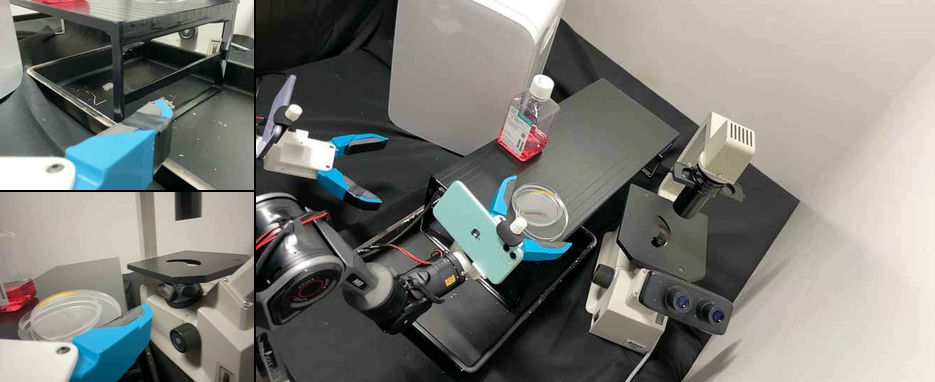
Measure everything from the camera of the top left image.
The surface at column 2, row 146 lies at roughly 11.9 in from the camera.
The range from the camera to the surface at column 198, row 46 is 21.5 in.
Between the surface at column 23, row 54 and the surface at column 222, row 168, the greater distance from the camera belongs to the surface at column 23, row 54.
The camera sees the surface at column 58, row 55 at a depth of 22.3 in.
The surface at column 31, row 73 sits 15.2 in from the camera.
